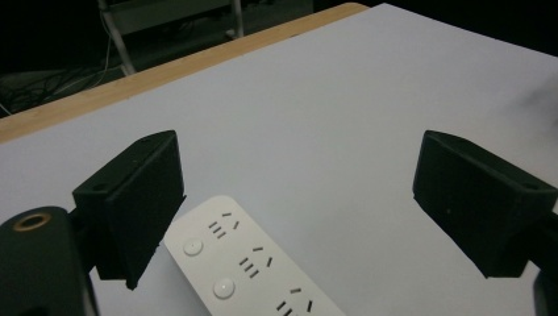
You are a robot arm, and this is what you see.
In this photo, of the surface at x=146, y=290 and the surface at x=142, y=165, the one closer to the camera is the surface at x=142, y=165.
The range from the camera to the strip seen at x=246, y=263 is twenty-two centimetres.
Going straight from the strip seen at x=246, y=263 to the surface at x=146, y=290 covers nine centimetres.
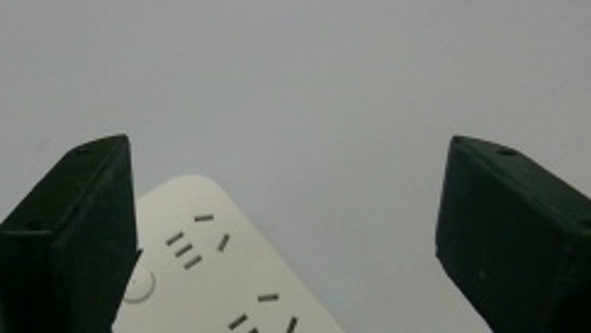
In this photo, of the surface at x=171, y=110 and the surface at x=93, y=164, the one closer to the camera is the surface at x=93, y=164.
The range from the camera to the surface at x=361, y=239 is twenty-four centimetres.
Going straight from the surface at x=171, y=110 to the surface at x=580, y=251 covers twenty-three centimetres.
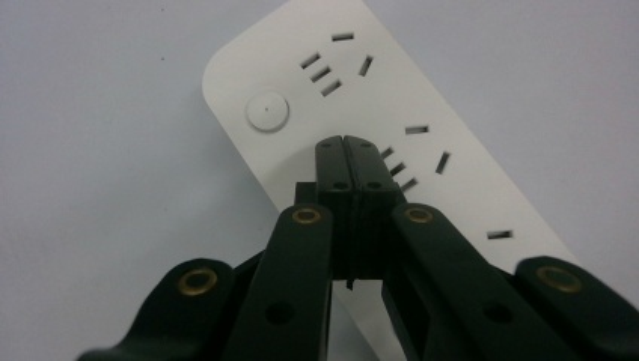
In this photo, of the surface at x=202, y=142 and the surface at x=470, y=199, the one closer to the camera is the surface at x=470, y=199.
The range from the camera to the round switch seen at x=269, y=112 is eleven centimetres.
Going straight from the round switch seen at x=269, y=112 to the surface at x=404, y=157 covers five centimetres.
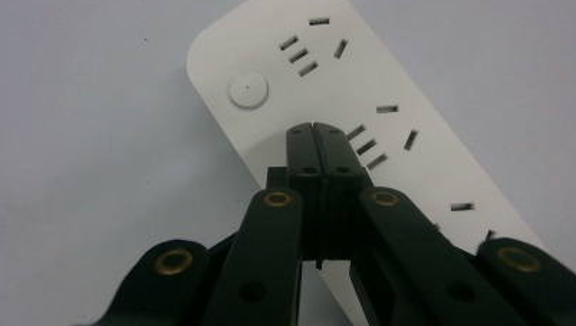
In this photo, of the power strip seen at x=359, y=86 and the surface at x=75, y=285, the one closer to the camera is the power strip seen at x=359, y=86.
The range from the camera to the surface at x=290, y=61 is twelve centimetres.
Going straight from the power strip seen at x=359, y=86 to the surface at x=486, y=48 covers eight centimetres.
